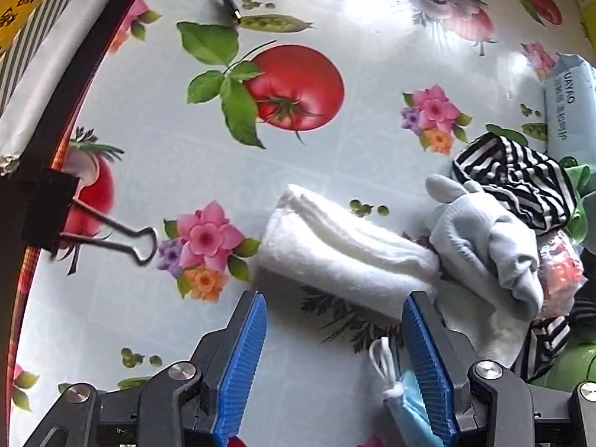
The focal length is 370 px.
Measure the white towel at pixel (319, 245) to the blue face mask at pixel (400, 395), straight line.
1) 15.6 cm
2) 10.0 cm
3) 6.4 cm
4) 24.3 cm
2
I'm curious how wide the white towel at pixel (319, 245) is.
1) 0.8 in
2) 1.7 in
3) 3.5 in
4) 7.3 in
2
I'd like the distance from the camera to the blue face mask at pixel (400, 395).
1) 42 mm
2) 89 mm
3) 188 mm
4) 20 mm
3
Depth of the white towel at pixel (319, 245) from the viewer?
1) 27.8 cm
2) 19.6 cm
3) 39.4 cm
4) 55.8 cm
2
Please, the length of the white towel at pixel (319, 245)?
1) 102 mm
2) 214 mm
1
